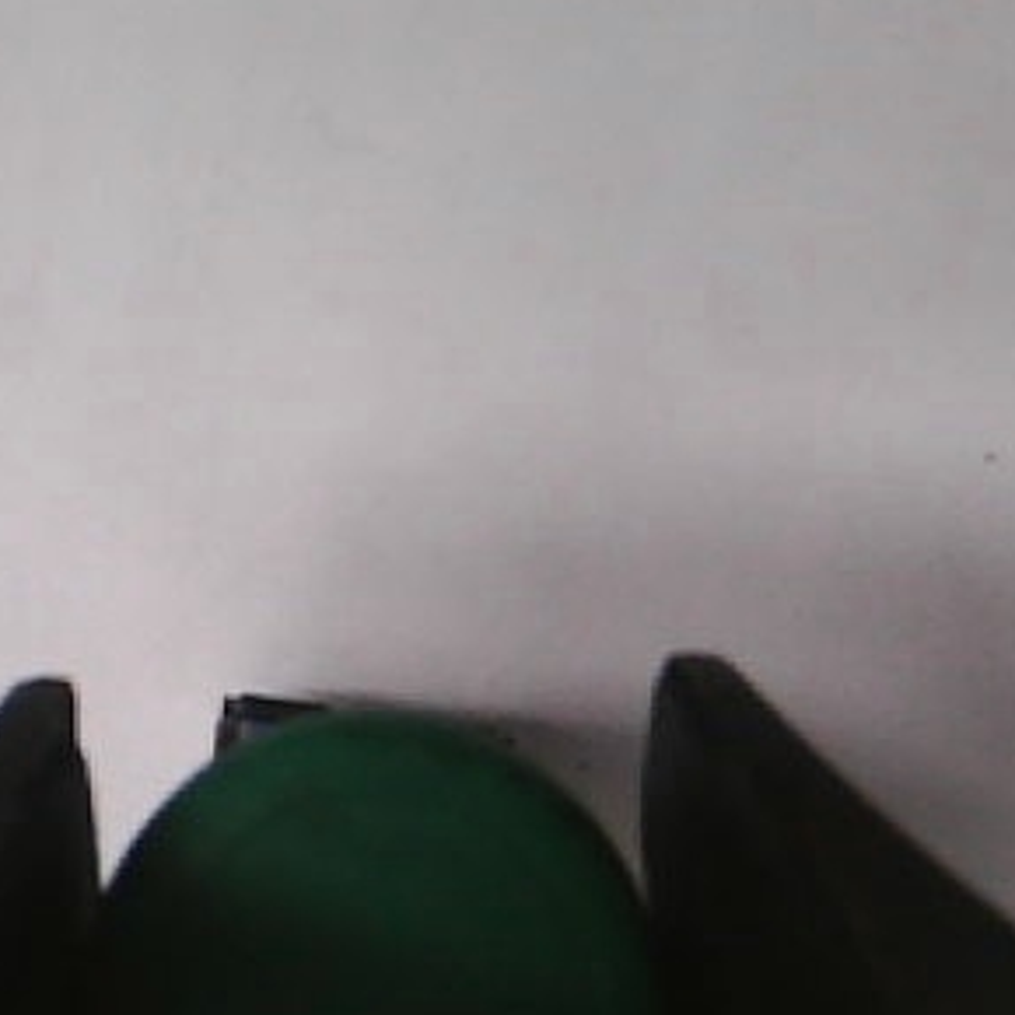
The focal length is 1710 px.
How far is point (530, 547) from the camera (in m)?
0.191
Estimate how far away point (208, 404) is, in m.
0.195
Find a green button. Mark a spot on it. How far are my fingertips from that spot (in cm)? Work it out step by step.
Where the fingertips would meet: pixel (390, 802), depth ≈ 11.7 cm
Green button: pixel (379, 978), depth ≈ 10.1 cm
Forward = object depth − fingertip depth = 10.1 − 11.7 = -1.6 cm
Right of the fingertips ≈ -0.1 cm
Down from the fingertips ≈ 0.6 cm
Total distance = √(forward² + right² + down²) = √((-1.6)² + (-0.1)² + 0.6²) = 1.7 cm
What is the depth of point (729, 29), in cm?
20.3
